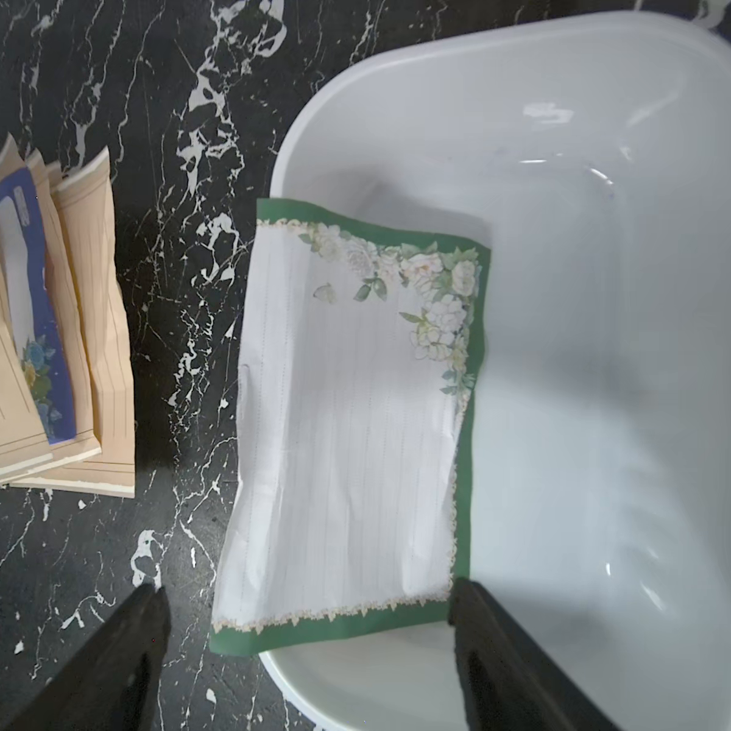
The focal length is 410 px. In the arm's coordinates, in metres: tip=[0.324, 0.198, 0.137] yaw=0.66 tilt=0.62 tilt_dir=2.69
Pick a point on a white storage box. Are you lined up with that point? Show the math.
White storage box: pixel (692, 83)
Where the gripper would land if lowered straight down: (375, 511)
Error right in the image ≈ 0.108 m
Error up in the image ≈ 0.140 m
Image right, in the arm's axes = (cos(yaw), sin(yaw)) = (cos(0.66), sin(0.66)) = (0.790, 0.613)
Image up, in the arm's axes = (-sin(yaw), cos(yaw)) = (-0.613, 0.790)
Move = error right × image right + error up × image up = 0.108 × (0.790, 0.613) + 0.140 × (-0.613, 0.790) = (-0.001, 0.177) m
Target = tip + move = (0.324, 0.198) + (-0.001, 0.177) = (0.323, 0.375) m
Length of the move = √((-0.001)² + 0.177²) = 0.177 m
Lined up (within 0.02 m)? 0.177 ≥ 0.02, so no
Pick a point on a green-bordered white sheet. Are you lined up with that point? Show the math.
Green-bordered white sheet: pixel (351, 430)
Where the gripper would land if lowered straight down: (375, 511)
Error right in the image ≈ -0.009 m
Error up in the image ≈ 0.034 m
Image right, in the arm's axes = (cos(yaw), sin(yaw)) = (cos(0.66), sin(0.66)) = (0.790, 0.613)
Image up, in the arm's axes = (-sin(yaw), cos(yaw)) = (-0.613, 0.790)
Move = error right × image right + error up × image up = -0.009 × (0.790, 0.613) + 0.034 × (-0.613, 0.790) = (-0.028, 0.021) m
Target = tip + move = (0.324, 0.198) + (-0.028, 0.021) = (0.296, 0.219) m
Length of the move = √((-0.028)² + 0.021²) = 0.035 m
Lined up (within 0.02 m)? 0.035 ≥ 0.02, so no
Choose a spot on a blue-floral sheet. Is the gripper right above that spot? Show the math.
Blue-floral sheet: pixel (28, 297)
Where the gripper would land if lowered straight down: (375, 511)
Error right in the image ≈ -0.227 m
Error up in the image ≈ 0.108 m
Image right, in the arm's axes = (cos(yaw), sin(yaw)) = (cos(0.66), sin(0.66)) = (0.790, 0.613)
Image up, in the arm's axes = (-sin(yaw), cos(yaw)) = (-0.613, 0.790)
Move = error right × image right + error up × image up = -0.227 × (0.790, 0.613) + 0.108 × (-0.613, 0.790) = (-0.246, -0.054) m
Target = tip + move = (0.324, 0.198) + (-0.246, -0.054) = (0.078, 0.144) m
Length of the move = √((-0.246)² + (-0.054)²) = 0.252 m
Lined up (within 0.02 m)? 0.252 ≥ 0.02, so no
